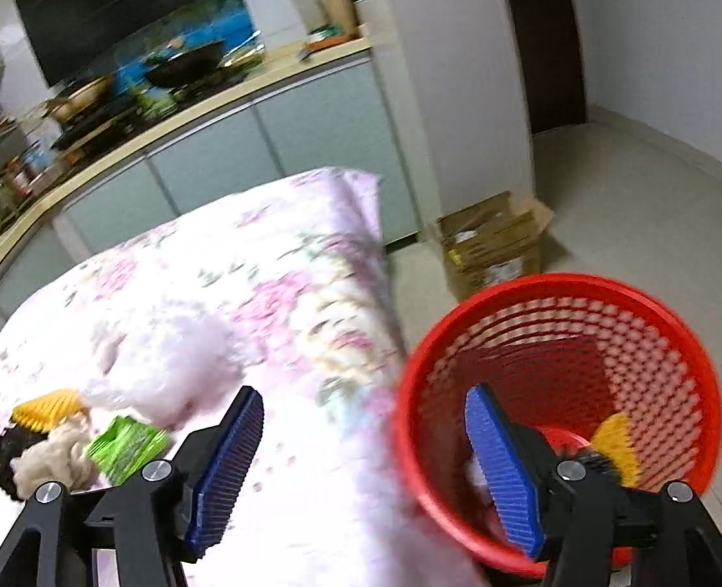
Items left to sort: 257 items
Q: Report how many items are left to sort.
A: 257 items
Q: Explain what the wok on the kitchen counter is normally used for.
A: It is normally used for frying or stir-frying food.
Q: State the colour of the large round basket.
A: The large round basket is red.
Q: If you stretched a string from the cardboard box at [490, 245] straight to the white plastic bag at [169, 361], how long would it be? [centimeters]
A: 93.0
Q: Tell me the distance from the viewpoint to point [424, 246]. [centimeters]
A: 145.1
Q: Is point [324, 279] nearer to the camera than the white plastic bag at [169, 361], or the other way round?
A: white plastic bag at [169, 361]
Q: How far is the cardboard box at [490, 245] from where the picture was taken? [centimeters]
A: 101.1
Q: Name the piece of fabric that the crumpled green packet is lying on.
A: The floral tablecloth
